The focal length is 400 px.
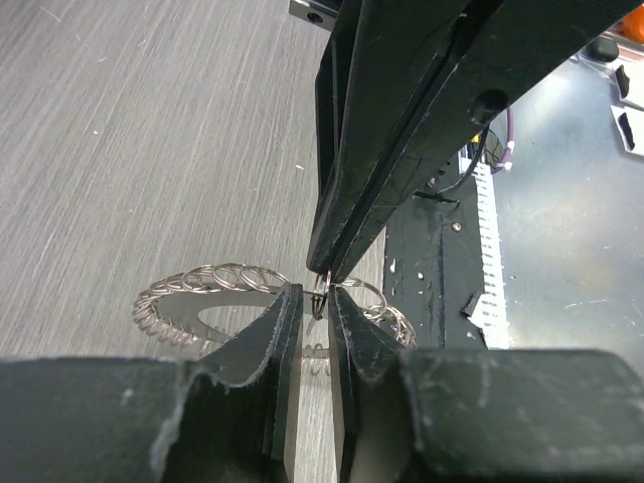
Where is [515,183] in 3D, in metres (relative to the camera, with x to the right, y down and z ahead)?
(0.230, -0.071, 0.468)

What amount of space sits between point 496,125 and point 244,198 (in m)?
0.347

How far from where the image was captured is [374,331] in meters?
0.096

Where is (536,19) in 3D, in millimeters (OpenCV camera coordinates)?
(42, -44, 77)

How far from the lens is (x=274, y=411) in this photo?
0.068 metres

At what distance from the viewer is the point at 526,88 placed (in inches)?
3.54

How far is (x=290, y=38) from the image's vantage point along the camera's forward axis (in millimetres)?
486

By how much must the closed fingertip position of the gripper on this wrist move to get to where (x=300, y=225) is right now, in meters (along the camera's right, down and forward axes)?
(-0.018, -0.035, 0.224)

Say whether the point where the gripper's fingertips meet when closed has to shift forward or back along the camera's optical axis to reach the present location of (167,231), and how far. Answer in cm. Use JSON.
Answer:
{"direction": "forward", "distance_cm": 18.9}

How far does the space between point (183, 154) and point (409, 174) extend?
31.5 centimetres

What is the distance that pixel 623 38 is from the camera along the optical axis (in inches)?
27.11

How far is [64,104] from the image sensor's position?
36.9cm

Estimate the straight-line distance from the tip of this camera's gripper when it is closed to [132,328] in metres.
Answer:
0.212

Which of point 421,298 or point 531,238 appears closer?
point 421,298

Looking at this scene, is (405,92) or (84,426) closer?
(84,426)

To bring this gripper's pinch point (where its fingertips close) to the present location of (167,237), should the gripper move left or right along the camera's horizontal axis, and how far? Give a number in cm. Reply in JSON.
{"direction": "left", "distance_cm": 12.9}

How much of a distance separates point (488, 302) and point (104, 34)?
48.7 centimetres

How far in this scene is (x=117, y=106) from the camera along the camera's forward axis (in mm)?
382

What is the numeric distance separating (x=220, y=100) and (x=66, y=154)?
0.512 ft

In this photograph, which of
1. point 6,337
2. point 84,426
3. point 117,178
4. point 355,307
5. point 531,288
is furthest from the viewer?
point 531,288

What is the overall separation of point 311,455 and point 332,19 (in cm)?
28.0

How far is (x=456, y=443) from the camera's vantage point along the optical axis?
0.030 m

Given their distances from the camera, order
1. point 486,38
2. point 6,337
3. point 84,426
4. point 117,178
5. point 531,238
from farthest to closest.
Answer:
1. point 531,238
2. point 117,178
3. point 6,337
4. point 486,38
5. point 84,426

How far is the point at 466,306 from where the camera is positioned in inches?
14.66

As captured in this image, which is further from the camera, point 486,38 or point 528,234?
point 528,234

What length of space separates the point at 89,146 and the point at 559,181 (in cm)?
52.5

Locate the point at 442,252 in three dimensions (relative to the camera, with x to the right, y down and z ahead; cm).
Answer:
(12.0, 0.9, 39.7)
